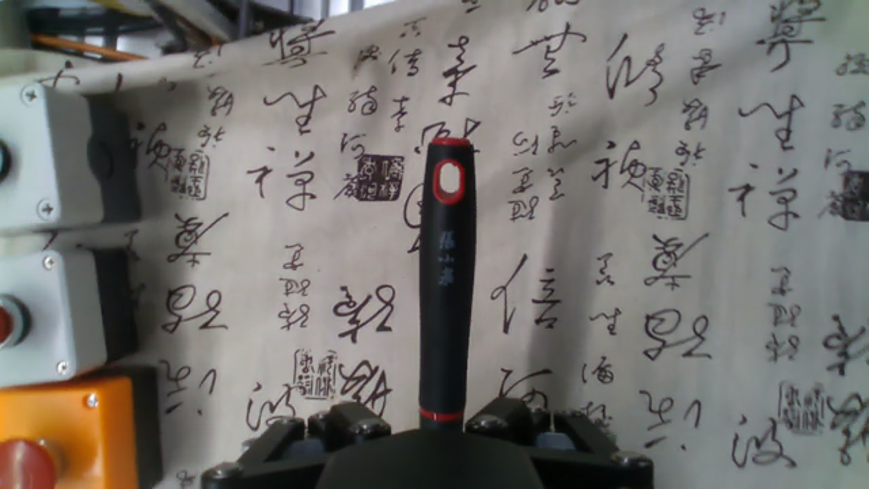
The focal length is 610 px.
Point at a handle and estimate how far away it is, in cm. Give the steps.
Pixel: (448, 239)
Opposite edges: (419, 282), (472, 285)
Size in pixels = √((472 − 419)² + (285 − 282)²) = 53 px
True size ≈ 2.4 cm
Depth = focal length × true size / size in pixels = 610 × 2.4 / 53 = 27.6 cm
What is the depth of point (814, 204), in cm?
38.2
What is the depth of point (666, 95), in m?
0.381
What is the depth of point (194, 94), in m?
0.397
